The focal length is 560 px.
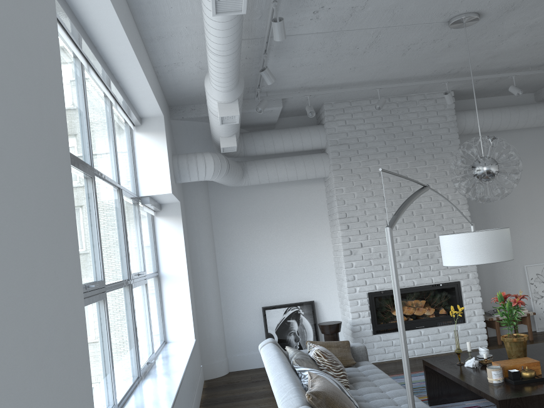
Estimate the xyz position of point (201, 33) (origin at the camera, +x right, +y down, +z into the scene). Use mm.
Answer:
(-543, -1321, 4321)

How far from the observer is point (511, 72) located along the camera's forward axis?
6.37 meters

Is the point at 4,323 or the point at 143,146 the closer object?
the point at 4,323

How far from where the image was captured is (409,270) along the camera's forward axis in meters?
6.78

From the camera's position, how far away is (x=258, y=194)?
732 cm

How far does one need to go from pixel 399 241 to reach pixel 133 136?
11.2 ft

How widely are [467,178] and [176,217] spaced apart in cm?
328

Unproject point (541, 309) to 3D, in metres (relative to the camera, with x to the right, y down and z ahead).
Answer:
(3.59, 1.41, 7.41)

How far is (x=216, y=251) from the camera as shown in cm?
721

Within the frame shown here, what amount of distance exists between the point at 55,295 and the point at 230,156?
5.42 meters

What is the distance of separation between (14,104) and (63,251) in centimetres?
46

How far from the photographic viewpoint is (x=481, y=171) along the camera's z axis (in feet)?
14.8

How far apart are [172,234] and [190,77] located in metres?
1.87

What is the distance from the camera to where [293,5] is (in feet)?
13.2

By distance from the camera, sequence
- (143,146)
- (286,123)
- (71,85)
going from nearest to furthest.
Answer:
(143,146) → (286,123) → (71,85)

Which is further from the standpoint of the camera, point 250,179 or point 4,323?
point 250,179

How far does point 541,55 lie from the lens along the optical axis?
19.7 ft

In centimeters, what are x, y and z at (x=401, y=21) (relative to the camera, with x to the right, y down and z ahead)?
(106, -149, 457)

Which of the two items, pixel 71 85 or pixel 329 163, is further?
pixel 71 85

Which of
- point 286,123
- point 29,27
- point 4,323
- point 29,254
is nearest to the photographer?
point 4,323

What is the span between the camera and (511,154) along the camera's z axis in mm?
4373

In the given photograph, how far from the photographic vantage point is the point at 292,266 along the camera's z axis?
23.9ft

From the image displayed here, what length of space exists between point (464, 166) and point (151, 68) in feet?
9.00
